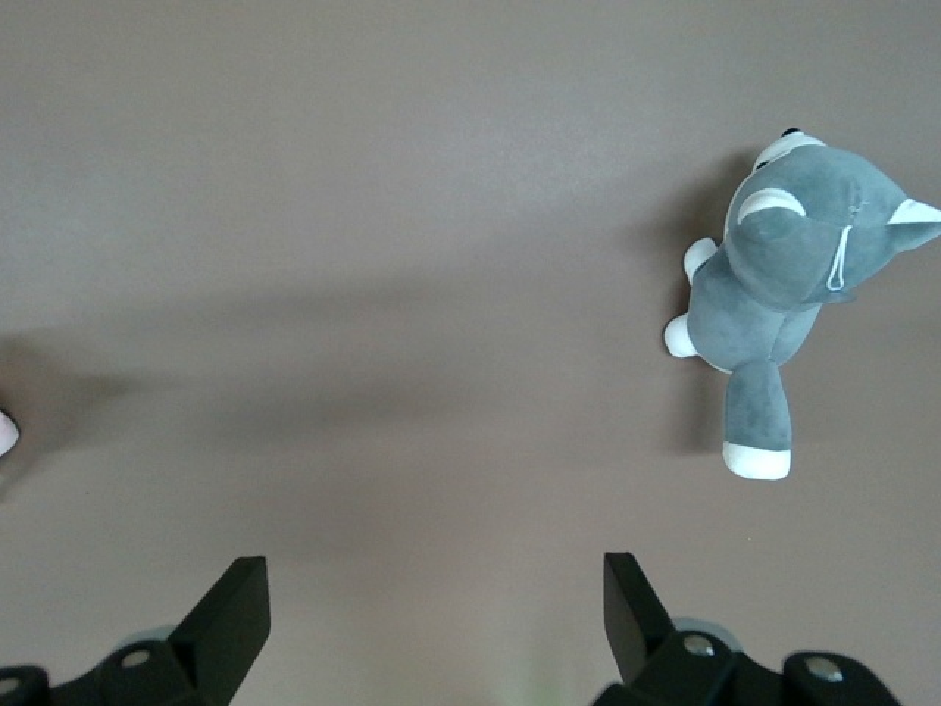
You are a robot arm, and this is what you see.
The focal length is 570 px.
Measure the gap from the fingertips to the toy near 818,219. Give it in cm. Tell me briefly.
I estimate 35.3 cm.
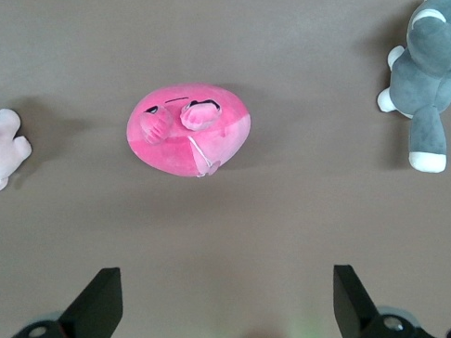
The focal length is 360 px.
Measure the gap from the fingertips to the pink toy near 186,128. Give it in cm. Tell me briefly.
I estimate 33.9 cm.
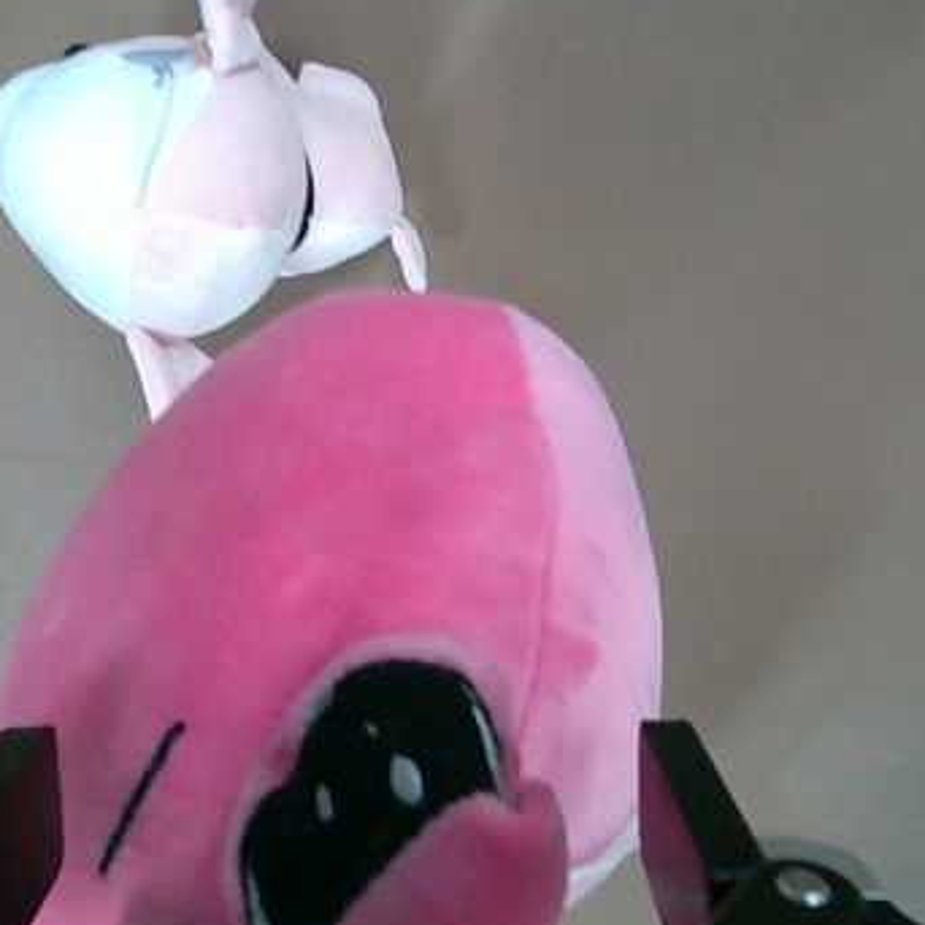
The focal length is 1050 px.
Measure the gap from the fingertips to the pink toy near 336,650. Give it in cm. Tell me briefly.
I estimate 3.0 cm.
